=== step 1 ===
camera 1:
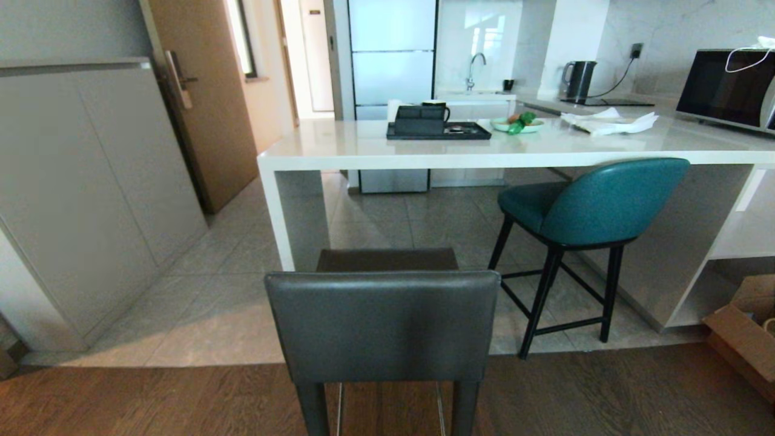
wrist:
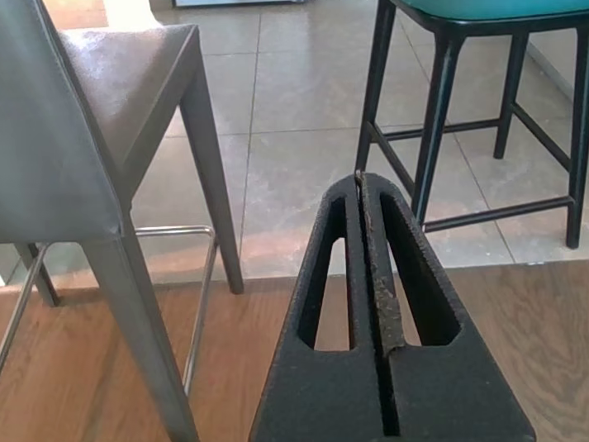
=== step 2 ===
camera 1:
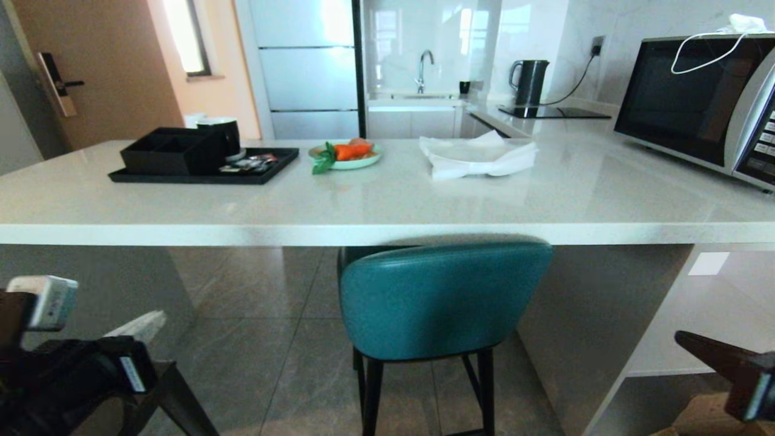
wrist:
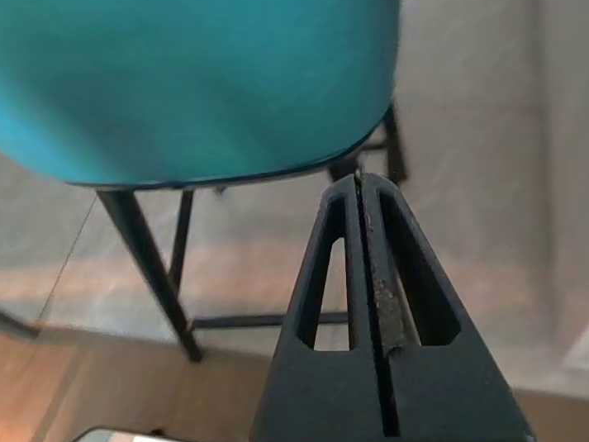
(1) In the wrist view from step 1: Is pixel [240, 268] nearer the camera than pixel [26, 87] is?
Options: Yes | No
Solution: No
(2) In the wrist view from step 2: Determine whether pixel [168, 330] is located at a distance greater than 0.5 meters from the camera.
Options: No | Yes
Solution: Yes
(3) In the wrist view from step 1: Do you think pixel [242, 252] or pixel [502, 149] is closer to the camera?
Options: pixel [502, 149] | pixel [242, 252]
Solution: pixel [242, 252]
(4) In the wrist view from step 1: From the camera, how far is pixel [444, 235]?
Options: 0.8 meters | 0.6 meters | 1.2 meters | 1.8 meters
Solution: 1.2 meters
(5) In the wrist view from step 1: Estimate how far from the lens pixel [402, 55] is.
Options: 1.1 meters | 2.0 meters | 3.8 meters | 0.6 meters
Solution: 2.0 meters
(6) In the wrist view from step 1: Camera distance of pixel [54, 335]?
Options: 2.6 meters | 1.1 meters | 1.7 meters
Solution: 1.1 meters
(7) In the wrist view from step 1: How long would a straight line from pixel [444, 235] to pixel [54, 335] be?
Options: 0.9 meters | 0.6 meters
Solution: 0.9 meters
